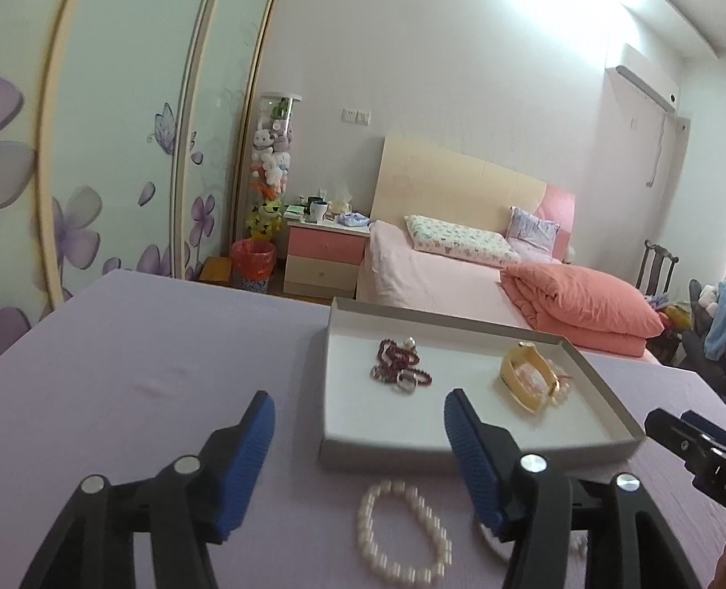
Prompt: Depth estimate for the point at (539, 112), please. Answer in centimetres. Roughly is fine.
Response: Depth: 197 centimetres.

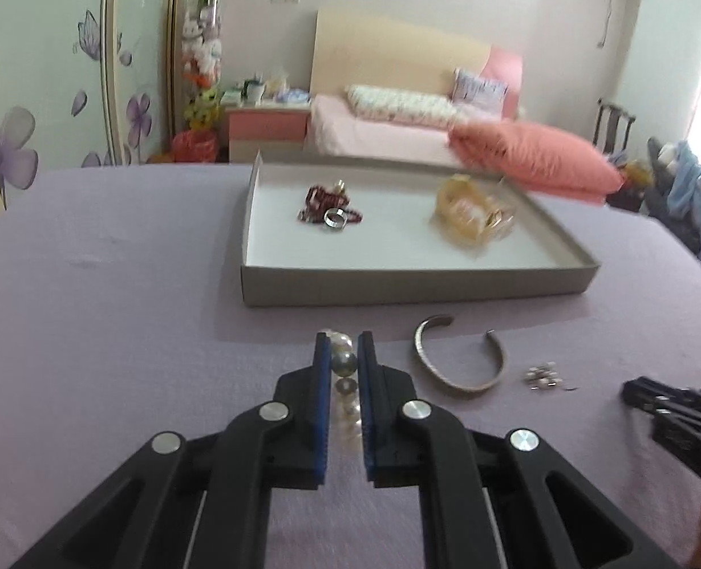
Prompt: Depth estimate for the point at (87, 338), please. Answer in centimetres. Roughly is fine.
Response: Depth: 19 centimetres.

